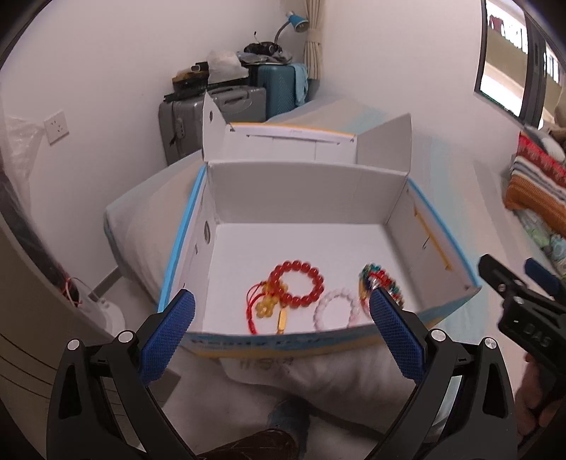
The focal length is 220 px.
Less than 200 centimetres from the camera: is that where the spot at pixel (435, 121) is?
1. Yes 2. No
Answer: 1. Yes
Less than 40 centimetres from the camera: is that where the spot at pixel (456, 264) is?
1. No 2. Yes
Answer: 2. Yes
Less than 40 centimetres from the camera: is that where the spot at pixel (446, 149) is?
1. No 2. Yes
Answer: 1. No
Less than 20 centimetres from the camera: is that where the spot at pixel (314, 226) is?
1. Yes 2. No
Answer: 2. No
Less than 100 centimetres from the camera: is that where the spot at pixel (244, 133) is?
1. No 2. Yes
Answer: 2. Yes
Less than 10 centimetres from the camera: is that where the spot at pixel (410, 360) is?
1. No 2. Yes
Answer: 2. Yes
